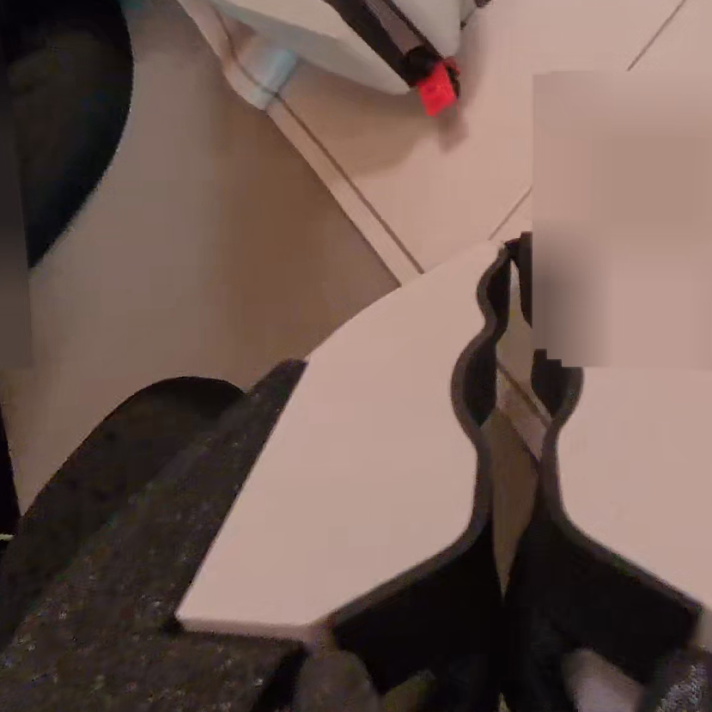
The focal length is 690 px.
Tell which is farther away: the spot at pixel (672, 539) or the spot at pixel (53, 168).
The spot at pixel (53, 168).

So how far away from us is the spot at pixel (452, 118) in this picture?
~166 mm.

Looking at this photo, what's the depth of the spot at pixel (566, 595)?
~71 mm.

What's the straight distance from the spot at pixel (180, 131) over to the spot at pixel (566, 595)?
~222 mm.

